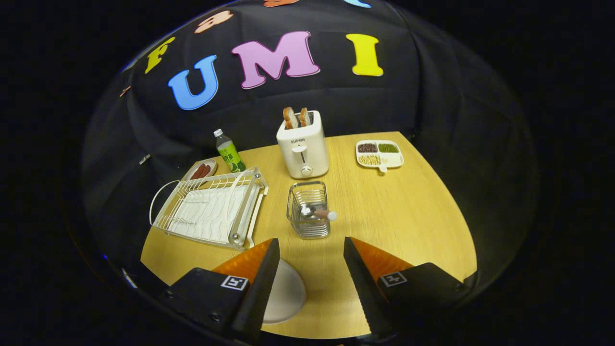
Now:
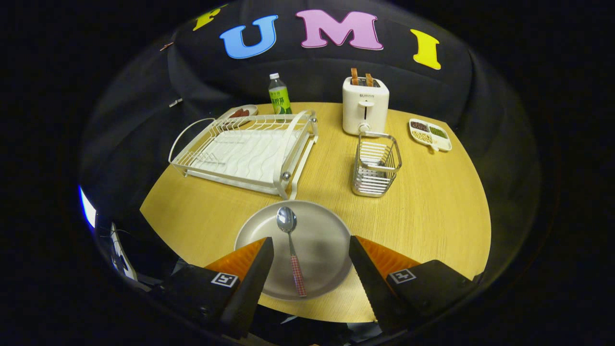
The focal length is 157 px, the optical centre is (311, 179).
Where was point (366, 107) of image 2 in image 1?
[301, 152]
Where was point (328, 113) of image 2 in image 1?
[277, 158]
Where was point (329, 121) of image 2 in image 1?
[278, 167]
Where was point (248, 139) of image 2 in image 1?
[209, 198]
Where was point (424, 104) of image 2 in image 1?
[373, 119]
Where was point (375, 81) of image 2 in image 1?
[312, 114]
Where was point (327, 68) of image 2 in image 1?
[270, 107]
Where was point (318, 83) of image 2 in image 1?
[265, 125]
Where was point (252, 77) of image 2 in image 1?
[206, 129]
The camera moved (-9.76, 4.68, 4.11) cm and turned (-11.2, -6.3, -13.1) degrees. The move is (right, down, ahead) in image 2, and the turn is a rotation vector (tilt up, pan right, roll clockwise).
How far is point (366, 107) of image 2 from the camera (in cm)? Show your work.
Same point in image 1: (301, 152)
Lens distortion: too large to triangulate
Estimated depth ~ 34.6 cm
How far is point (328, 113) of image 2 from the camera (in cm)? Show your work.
Same point in image 1: (277, 158)
Lens distortion: too large to triangulate
Estimated depth ~ 55.0 cm
